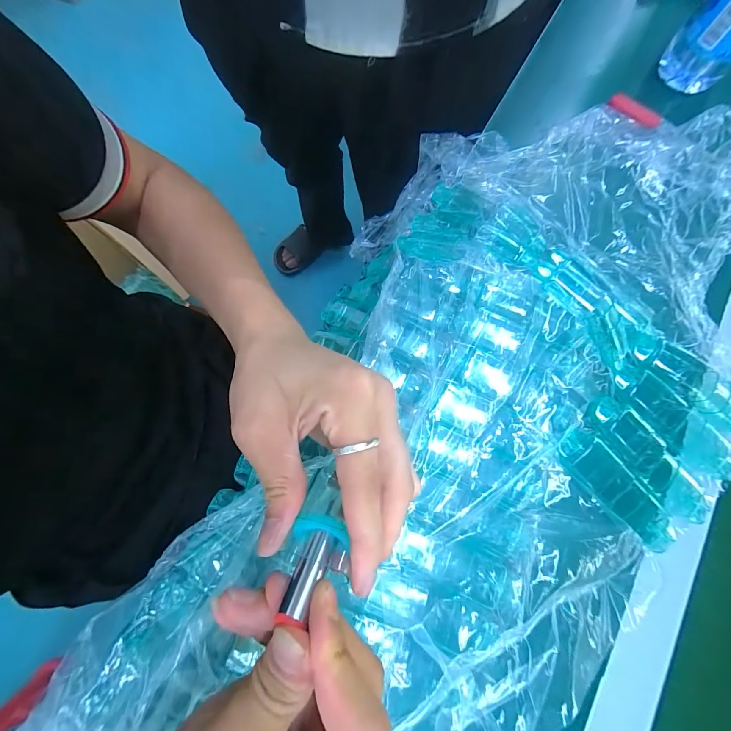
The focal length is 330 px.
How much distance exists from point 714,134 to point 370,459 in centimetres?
51.3

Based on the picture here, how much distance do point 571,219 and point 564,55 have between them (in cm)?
90.3

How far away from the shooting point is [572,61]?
0.858 metres

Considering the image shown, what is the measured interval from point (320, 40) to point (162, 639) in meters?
0.461

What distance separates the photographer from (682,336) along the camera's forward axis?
0.299 metres

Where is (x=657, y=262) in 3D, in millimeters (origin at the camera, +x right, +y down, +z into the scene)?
(281, -99, 316)

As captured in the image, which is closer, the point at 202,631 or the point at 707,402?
the point at 202,631

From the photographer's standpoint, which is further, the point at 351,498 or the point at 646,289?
the point at 646,289

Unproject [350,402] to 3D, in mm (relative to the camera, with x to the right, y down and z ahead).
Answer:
(-7, 17, 147)

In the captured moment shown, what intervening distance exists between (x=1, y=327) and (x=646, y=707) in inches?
22.72

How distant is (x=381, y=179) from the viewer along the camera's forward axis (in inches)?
24.49

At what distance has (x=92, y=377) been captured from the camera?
0.976 feet

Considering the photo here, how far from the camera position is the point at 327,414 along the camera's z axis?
0.482 feet

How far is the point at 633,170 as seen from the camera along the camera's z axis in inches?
13.00

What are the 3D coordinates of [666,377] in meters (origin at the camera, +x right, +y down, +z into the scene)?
(0.268, 0.010, 0.294)

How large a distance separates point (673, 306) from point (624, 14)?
91.8 cm

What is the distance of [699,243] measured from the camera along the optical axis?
29.9 cm

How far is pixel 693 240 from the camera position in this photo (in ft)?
0.990

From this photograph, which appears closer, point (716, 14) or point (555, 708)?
point (555, 708)

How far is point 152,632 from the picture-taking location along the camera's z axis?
21.1 centimetres

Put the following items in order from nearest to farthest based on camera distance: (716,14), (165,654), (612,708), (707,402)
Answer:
(165,654), (612,708), (707,402), (716,14)

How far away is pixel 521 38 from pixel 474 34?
8.3cm

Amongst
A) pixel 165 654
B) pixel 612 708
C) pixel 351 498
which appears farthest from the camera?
pixel 612 708
